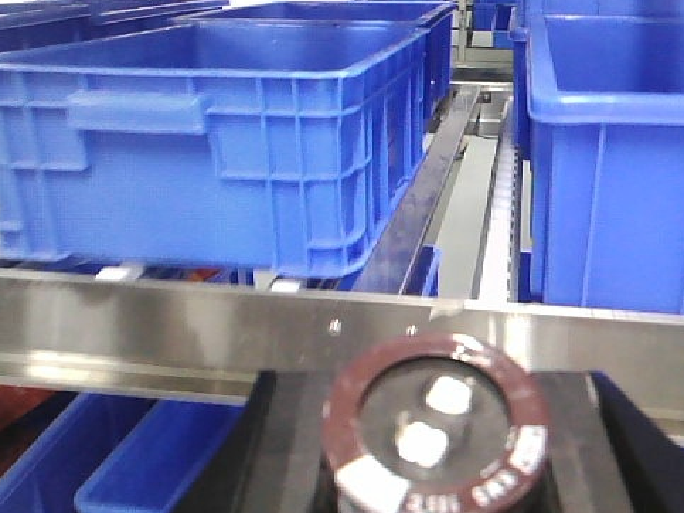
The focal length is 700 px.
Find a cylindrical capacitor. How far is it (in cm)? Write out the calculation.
Position in the image: (435, 421)
Edge pixels: (329, 465), (543, 465)
Span in the image = 543 - 329 = 214 px
Physical span ~ 2.6 cm
Depth = focal length * physical span / span in the image = 700 * 2.6 / 214 = 8.5 cm
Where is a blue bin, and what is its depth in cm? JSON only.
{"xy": [271, 162], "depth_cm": 51.9}
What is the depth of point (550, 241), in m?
0.483
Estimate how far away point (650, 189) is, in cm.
45.0
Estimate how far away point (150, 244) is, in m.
0.565
